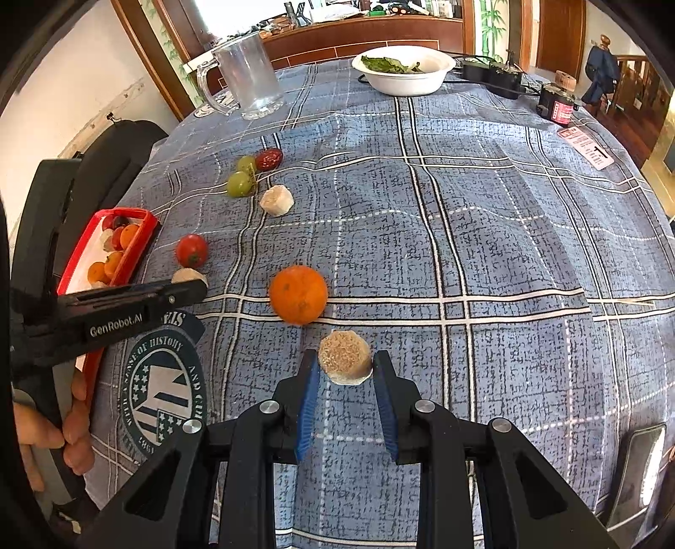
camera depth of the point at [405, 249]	17.7 centimeters.
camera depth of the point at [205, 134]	35.8 centimeters.
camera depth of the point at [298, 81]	39.0 centimeters.
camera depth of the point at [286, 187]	22.9 centimeters.
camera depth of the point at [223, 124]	36.0 centimeters.
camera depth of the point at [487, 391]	12.7 centimeters.
